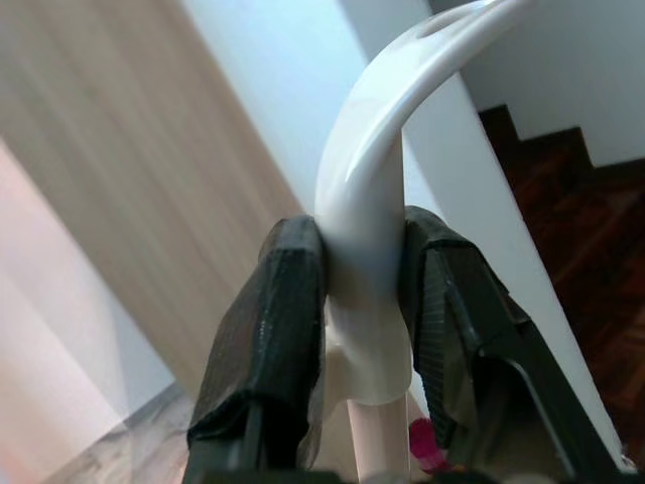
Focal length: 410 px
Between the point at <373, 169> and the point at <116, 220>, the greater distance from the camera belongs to the point at <116, 220>.
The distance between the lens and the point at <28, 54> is 32.6 inches.
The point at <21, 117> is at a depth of 32.0 inches.
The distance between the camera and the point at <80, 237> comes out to 32.5 inches.
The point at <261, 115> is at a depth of 35.6 inches.
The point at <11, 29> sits 32.6 inches from the camera.
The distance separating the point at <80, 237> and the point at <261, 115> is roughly 18.0 inches.
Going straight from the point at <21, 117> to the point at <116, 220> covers 10.6 inches.
